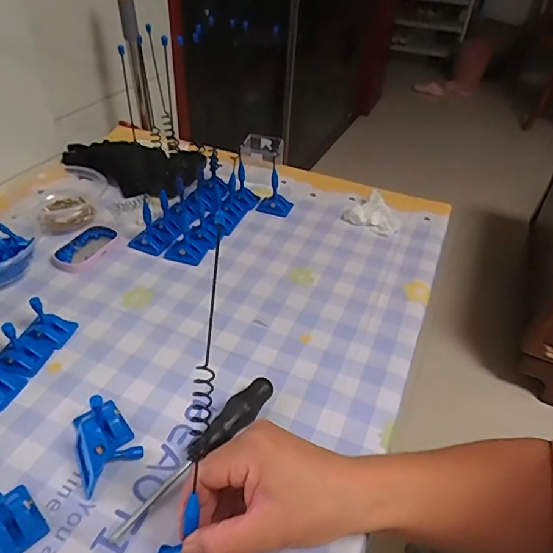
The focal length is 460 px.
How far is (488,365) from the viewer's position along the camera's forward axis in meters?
1.348

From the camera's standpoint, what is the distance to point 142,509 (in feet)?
1.091

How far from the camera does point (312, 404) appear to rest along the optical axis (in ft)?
1.340

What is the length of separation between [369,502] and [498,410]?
129.1 cm

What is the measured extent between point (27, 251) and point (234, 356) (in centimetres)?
26.3

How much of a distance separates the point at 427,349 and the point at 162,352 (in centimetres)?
110.3

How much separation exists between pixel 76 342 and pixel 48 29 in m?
0.655

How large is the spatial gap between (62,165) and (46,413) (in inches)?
17.68

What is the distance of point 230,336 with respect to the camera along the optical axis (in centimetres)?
46.3

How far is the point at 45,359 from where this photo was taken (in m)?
0.428

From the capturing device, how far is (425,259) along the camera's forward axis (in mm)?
573

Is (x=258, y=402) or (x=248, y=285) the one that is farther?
(x=248, y=285)

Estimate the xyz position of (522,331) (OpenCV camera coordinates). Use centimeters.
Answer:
(64.7, 14.5, 122.2)

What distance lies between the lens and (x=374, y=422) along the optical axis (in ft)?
1.299

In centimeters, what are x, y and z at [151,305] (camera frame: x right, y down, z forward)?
(-13.3, 3.1, 49.1)

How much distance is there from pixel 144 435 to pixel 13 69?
53.1cm

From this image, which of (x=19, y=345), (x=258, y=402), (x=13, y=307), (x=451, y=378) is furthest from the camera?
(x=451, y=378)

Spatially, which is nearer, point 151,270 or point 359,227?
point 151,270

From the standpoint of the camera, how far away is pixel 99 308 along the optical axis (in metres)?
0.484

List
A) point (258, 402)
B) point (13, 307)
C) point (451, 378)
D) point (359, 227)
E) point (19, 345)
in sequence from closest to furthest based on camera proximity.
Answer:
point (258, 402), point (19, 345), point (13, 307), point (359, 227), point (451, 378)

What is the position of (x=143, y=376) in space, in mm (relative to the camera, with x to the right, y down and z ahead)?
(-121, 91, 422)

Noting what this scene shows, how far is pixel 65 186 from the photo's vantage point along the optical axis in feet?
2.184

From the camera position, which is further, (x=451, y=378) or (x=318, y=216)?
(x=451, y=378)
